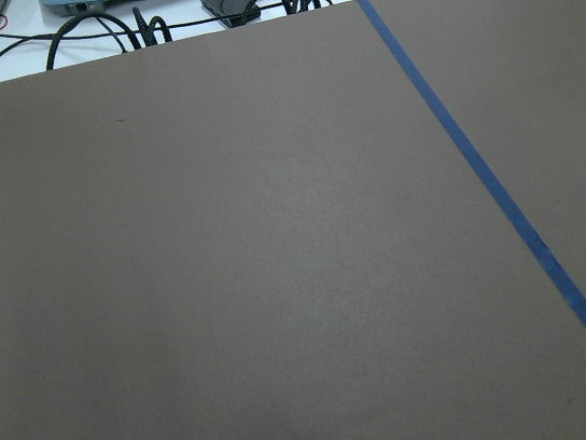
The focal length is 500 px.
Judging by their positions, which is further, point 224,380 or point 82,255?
point 82,255

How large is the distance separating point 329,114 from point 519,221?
145mm

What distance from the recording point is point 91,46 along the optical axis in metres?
0.59

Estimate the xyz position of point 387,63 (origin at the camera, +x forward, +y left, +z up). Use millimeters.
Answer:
(379, -72, 120)

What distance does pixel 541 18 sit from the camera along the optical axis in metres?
0.40

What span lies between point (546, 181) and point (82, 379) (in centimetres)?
28.4

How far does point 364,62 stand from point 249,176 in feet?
0.46

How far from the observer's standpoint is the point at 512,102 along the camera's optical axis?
345mm

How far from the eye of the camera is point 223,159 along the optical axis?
1.087 ft

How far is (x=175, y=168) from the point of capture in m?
0.33

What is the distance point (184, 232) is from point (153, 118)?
107mm

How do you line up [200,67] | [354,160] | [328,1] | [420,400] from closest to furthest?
1. [420,400]
2. [354,160]
3. [200,67]
4. [328,1]

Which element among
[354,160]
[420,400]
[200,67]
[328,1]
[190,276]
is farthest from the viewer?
[328,1]

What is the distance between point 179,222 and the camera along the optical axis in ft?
0.99

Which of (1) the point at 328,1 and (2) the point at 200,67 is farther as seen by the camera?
(1) the point at 328,1

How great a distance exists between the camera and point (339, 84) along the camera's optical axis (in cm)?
36.8

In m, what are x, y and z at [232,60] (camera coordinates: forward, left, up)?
(0.392, 0.048, 0.125)

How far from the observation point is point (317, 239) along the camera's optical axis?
28.9 centimetres

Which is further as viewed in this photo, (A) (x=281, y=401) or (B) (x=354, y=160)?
(B) (x=354, y=160)

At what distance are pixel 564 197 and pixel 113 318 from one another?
26.8cm

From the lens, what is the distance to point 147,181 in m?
0.32

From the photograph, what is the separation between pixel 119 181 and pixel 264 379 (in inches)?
6.45

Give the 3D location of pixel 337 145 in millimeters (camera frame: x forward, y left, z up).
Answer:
(332, -30, 50)
